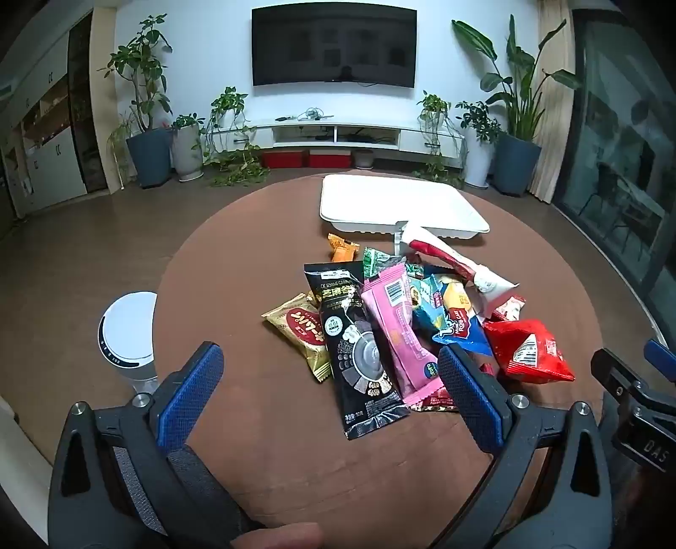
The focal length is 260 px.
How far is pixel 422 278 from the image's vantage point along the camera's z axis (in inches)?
12.31

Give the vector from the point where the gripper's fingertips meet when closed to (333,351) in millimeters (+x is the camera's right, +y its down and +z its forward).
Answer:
(4, 34, 90)

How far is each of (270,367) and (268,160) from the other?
2.161 meters

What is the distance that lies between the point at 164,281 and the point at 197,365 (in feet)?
1.053

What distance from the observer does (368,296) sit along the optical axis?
0.824 feet

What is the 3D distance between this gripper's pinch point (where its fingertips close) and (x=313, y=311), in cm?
15.1

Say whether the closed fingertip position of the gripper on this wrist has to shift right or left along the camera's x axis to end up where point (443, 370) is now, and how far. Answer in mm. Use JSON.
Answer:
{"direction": "right", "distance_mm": 50}

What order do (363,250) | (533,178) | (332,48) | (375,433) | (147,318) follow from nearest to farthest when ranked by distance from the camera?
(375,433) → (363,250) → (147,318) → (332,48) → (533,178)

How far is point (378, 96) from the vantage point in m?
1.841

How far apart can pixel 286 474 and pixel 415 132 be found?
2.140 meters

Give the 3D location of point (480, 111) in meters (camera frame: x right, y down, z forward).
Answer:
(1.285, -1.370, 1.645)

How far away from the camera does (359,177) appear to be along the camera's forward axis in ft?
1.807

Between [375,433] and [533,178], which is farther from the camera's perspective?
[533,178]

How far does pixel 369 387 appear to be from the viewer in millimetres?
200

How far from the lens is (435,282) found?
305mm

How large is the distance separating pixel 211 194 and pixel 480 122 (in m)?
2.286

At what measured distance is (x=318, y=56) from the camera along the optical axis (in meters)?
1.607

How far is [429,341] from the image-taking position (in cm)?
24.6

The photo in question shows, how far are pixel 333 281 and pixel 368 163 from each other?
208.9cm

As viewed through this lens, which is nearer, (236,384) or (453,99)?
(236,384)

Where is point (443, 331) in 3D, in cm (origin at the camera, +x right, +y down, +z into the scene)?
(11.3, 6.0, 23.7)

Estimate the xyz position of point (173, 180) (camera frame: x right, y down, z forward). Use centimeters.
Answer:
(-155.5, -90.7, 212.7)

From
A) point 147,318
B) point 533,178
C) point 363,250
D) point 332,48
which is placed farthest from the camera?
point 533,178

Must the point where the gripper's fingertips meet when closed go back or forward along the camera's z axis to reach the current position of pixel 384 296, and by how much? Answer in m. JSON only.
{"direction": "forward", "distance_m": 0.114}

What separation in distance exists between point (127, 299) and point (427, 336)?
697 millimetres

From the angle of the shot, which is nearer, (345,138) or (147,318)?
(147,318)

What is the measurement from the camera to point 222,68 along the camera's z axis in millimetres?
1598
